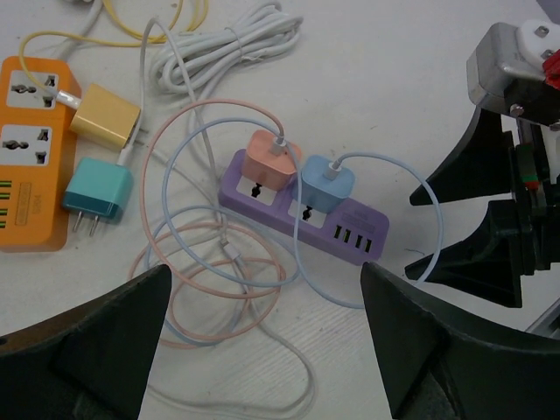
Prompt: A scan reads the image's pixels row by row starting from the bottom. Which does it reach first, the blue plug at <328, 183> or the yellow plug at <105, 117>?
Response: The blue plug.

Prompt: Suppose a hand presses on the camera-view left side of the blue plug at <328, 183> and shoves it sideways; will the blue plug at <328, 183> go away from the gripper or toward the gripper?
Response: Away from the gripper.

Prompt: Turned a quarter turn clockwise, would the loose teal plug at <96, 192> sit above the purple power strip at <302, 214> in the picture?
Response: Yes.

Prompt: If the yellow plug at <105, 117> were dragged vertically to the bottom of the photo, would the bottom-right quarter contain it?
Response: No.

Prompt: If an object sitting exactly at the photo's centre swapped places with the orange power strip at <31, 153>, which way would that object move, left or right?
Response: Left.

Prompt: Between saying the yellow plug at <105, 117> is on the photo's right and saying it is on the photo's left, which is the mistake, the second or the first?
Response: The first.

